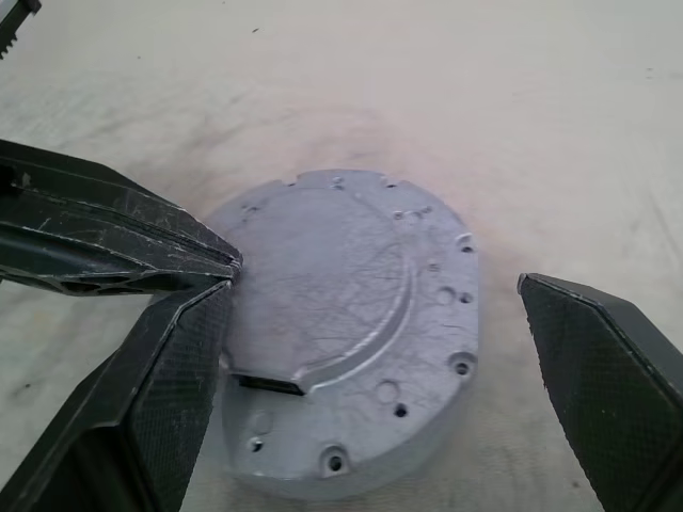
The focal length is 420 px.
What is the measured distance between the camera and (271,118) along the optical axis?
0.228m

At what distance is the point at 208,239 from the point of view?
0.344ft

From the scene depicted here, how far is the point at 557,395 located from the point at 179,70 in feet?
0.958

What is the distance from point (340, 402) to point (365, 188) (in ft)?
0.227

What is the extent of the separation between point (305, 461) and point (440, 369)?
0.034m

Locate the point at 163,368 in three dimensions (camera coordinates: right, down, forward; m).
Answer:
(-0.026, 0.017, 0.064)

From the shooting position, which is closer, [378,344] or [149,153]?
[378,344]

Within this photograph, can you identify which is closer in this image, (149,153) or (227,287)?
(227,287)

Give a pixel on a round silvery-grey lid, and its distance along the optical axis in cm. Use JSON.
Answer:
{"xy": [347, 331], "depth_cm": 9.6}

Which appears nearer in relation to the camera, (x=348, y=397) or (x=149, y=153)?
(x=348, y=397)

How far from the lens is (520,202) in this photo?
0.165m

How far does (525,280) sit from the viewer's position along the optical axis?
9.1cm

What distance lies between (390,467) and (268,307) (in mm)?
46

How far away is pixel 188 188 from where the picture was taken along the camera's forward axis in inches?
8.09

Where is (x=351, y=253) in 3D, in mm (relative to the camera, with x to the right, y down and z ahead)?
(4, -1, 111)

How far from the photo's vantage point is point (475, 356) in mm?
94

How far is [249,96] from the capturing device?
0.813 ft

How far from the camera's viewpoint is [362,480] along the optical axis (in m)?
0.090
